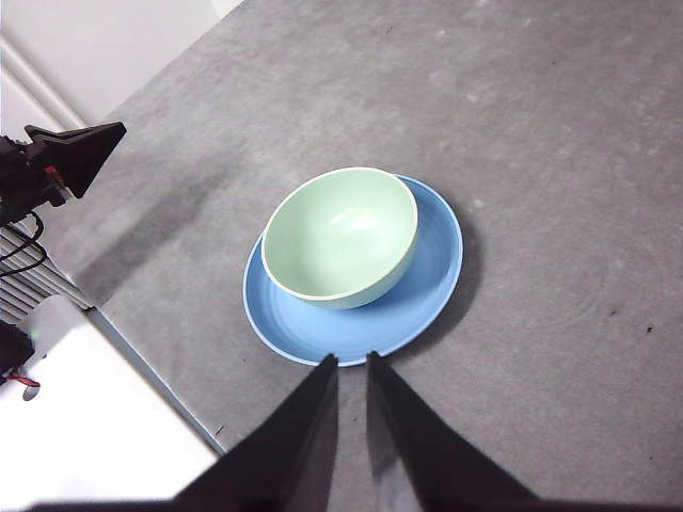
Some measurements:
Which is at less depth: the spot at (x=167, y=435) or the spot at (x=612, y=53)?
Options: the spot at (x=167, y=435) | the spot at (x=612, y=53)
the spot at (x=167, y=435)
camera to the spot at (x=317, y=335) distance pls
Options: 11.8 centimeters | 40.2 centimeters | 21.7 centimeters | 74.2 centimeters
40.2 centimeters
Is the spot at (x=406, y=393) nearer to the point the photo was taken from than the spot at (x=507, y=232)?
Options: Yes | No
Yes
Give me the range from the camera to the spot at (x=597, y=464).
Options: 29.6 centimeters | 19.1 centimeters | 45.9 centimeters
29.6 centimeters
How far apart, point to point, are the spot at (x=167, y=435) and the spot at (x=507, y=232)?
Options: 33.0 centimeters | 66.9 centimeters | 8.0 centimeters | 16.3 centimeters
33.0 centimeters
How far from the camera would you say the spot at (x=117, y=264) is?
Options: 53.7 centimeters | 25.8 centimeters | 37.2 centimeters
53.7 centimeters
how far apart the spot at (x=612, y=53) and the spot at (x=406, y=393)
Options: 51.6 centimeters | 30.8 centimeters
51.6 centimeters
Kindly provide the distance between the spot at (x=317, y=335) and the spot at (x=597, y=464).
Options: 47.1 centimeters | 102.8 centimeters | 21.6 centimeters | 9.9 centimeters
21.6 centimeters
